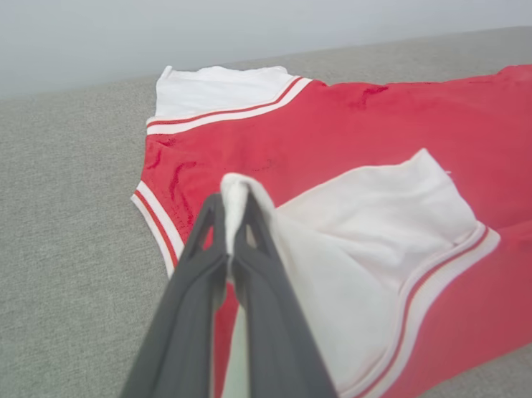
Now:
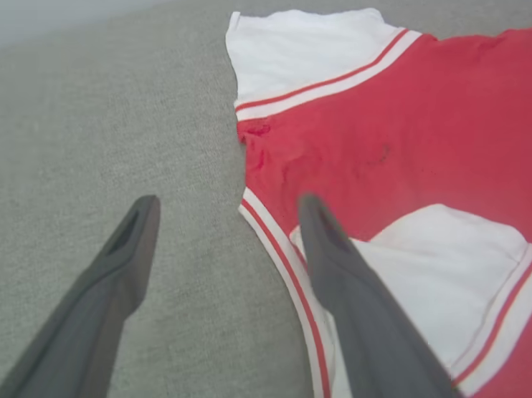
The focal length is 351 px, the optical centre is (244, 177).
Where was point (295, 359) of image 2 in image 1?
out of view
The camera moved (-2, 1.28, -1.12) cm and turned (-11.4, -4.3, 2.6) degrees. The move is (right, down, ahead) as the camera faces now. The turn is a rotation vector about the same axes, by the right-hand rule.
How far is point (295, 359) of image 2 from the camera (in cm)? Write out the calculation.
Match in image 1: out of view, so can't triangulate
Depth by eye ≈ 19.1 cm
